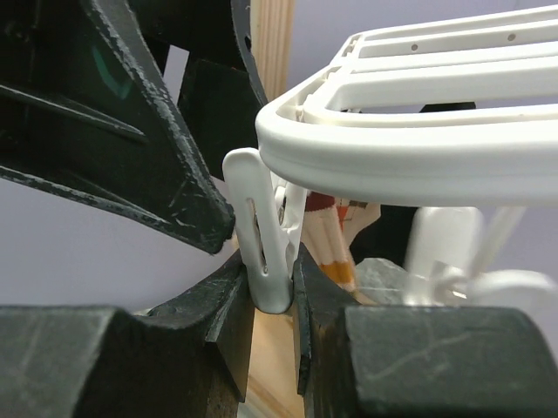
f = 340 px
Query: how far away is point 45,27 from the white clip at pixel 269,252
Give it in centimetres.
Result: My estimate is 9.1cm.
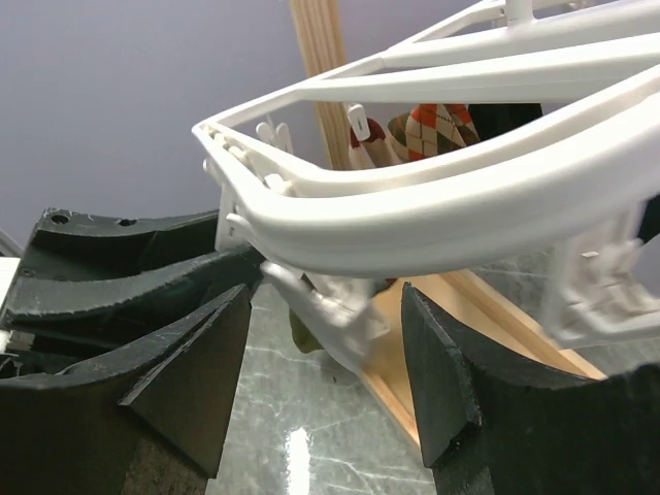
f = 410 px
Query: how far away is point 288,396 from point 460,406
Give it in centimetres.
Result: My estimate is 58.3cm.
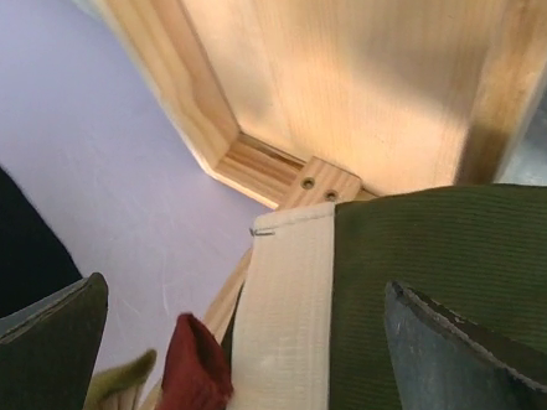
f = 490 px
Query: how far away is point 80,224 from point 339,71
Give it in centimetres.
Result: My estimate is 27.5cm.
